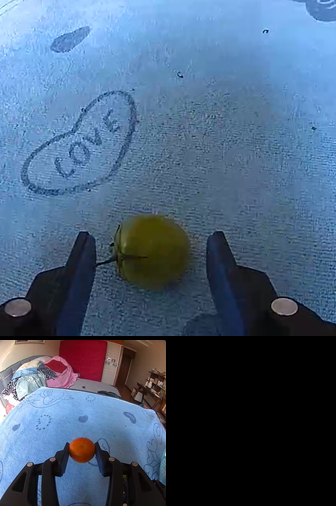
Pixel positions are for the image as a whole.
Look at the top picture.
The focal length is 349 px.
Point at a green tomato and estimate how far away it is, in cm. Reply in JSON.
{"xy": [152, 251], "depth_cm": 12.3}
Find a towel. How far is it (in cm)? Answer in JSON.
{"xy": [237, 124], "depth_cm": 18.5}
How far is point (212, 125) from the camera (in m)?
0.19
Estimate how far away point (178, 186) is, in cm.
16.6
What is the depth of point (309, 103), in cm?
18.4
